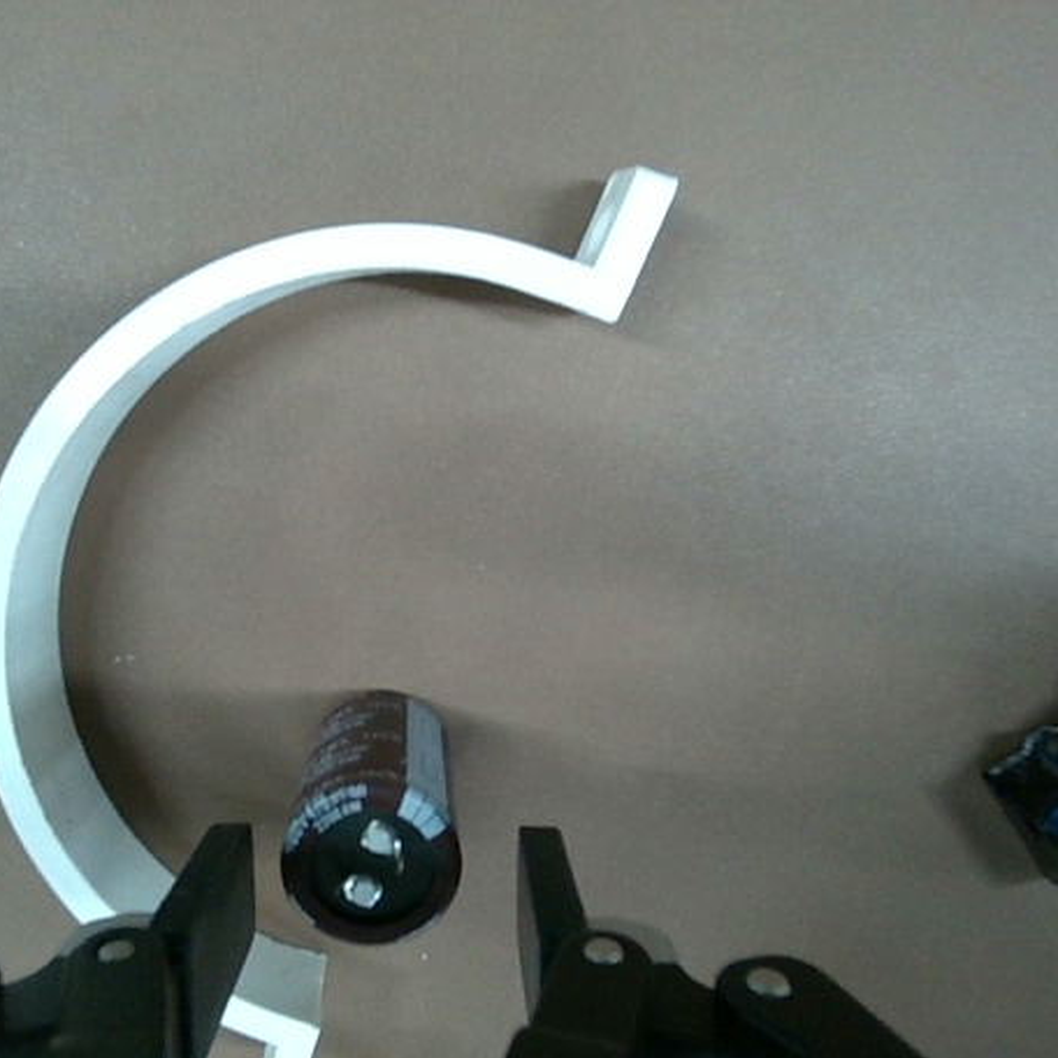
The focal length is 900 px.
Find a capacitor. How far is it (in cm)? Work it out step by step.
Location: (372, 857)
Opposite edges: (293, 817), (451, 817)
Size in pixels = 451 − 293 = 158 px
Physical size ≈ 2.6 cm
Distance = focal length × physical size / size in pixels = 900 × 2.6 / 158 = 14.8 cm
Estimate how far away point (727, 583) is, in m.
0.187
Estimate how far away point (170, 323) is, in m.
0.150
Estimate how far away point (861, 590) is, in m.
0.188
